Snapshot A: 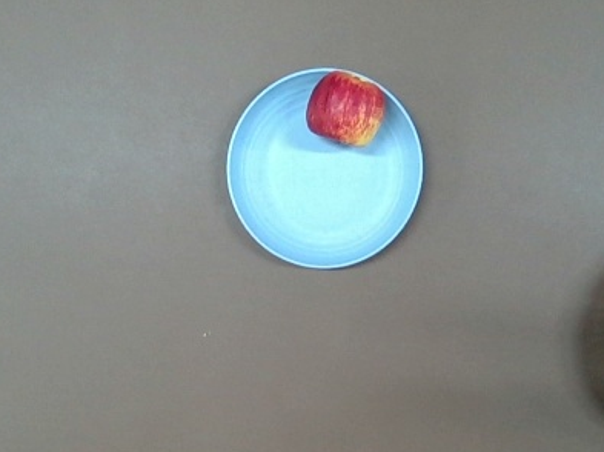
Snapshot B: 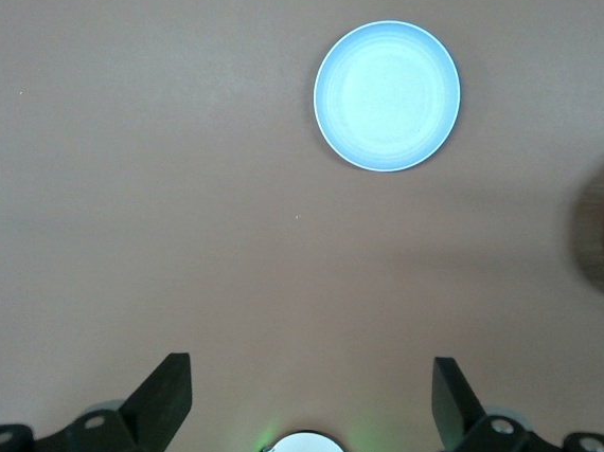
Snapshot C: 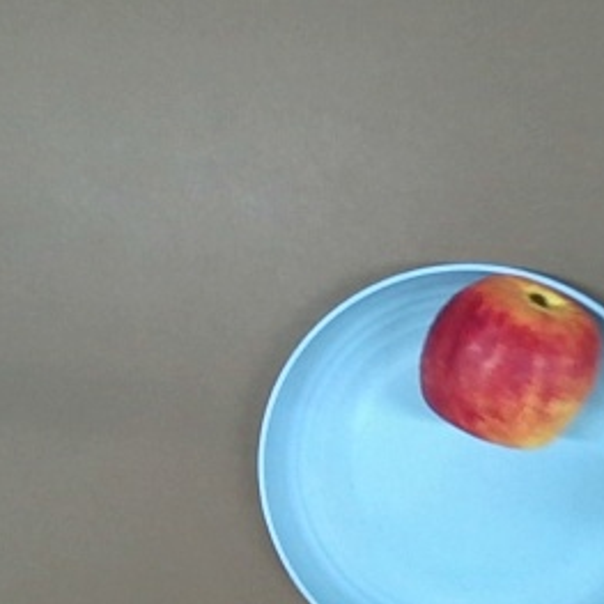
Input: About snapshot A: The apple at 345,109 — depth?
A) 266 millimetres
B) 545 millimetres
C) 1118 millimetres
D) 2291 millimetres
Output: B
